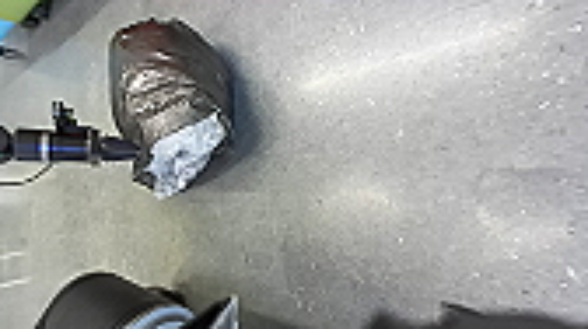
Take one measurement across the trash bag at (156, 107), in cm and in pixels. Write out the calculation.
Real span ≈ 21.5 cm
Opposite edges: (118, 120), (228, 84)
Span in pixels = √((228 − 118)² + (120 − 84)²) = 116 px
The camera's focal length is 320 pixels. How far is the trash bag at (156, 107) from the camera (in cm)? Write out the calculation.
Distance = focal length × real span / span in pixels = 320 × 21.5 / 116 = 59.3 cm
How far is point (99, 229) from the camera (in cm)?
105.1
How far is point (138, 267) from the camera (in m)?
0.905
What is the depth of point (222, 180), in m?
0.706
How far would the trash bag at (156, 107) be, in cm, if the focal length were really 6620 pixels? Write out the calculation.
Distance = focal length × real span / span in pixels = 6620 × 21.5 / 116 = 1227.0 cm
